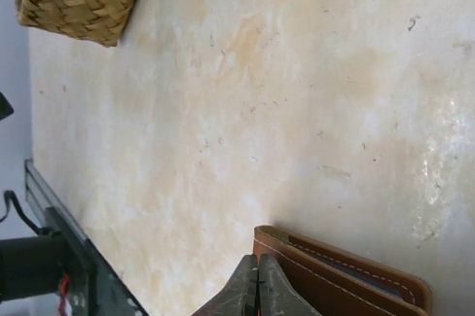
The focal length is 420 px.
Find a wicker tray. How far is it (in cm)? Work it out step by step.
Location: (75, 2)
Endpoints: (17, 7), (131, 7)
Size in pixels = 131 - 17 = 114 px
True size ≈ 6.3 cm
Depth = focal length · true size / size in pixels = 420 · 6.3 / 114 = 23.2 cm
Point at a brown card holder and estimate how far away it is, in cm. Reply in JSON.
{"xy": [370, 298], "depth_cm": 11.8}
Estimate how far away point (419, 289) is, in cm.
11.5
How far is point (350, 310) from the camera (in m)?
0.122
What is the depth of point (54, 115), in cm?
48.3
